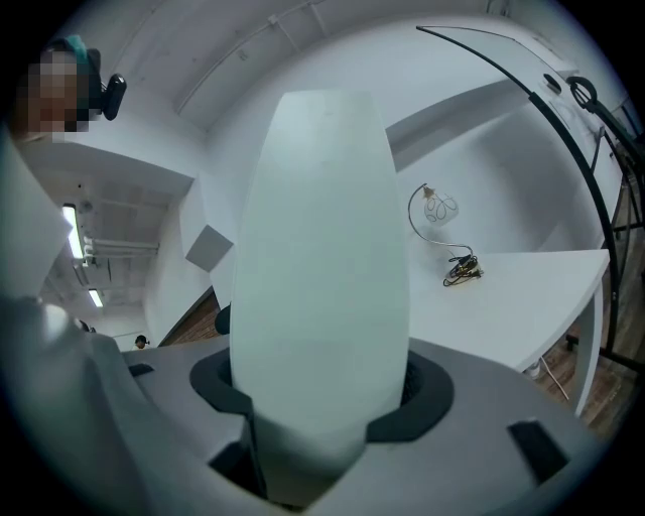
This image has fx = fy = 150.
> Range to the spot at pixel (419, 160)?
64.0 centimeters
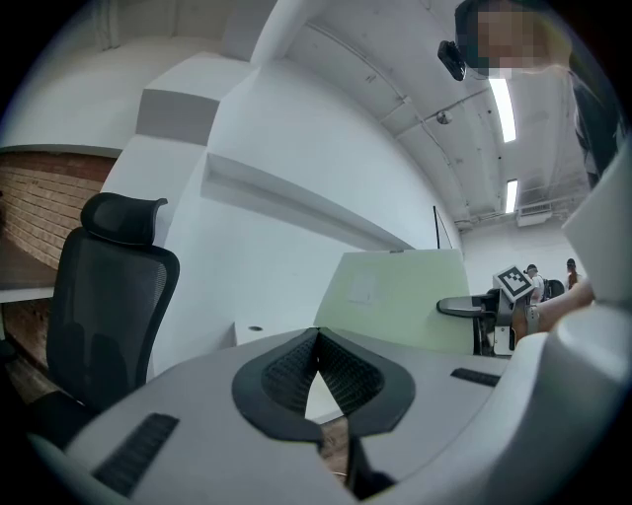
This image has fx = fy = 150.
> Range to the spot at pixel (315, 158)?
82.5 centimeters
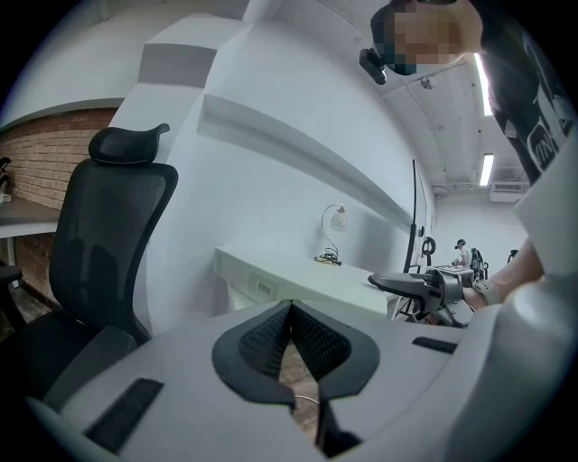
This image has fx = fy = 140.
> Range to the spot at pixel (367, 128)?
103.1 centimeters
